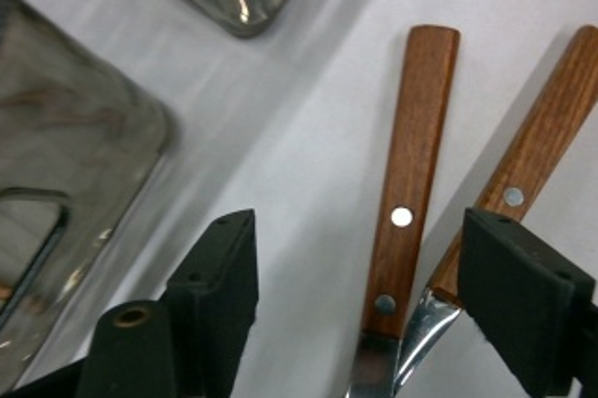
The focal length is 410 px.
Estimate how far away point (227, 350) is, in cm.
7.5
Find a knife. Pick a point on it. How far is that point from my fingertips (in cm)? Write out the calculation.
Where the fingertips would meet: at (360, 237), depth ≈ 11.4 cm
Knife: at (432, 44), depth ≈ 12.8 cm
Ahead = object depth − fingertip depth = 12.8 − 11.4 = 1.4 cm
Right of the fingertips ≈ 2.4 cm
Down from the fingertips ≈ -6.0 cm
Straight-line distance = √(ahead² + right² + down²) = √(1.4² + 2.4² + (-6.0)²) = 6.6 cm
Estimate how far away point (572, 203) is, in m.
0.135
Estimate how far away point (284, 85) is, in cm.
13.9
